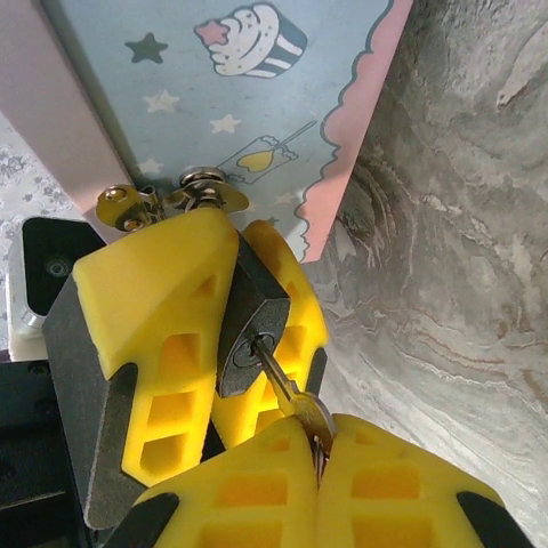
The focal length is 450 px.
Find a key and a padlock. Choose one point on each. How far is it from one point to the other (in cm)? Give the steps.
Key: at (293, 400), depth ≈ 9.0 cm
Padlock: at (248, 325), depth ≈ 9.9 cm
Gap in the image plane ≈ 1.7 cm
Depth gap = 9.9 − 9.0 = 0.9 cm
Total distance = √(gap in the image plane² + depth gap²) = √(1.7² + 0.9²) = 1.9 cm
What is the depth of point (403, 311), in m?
0.15
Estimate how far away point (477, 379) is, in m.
0.12
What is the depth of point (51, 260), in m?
0.16
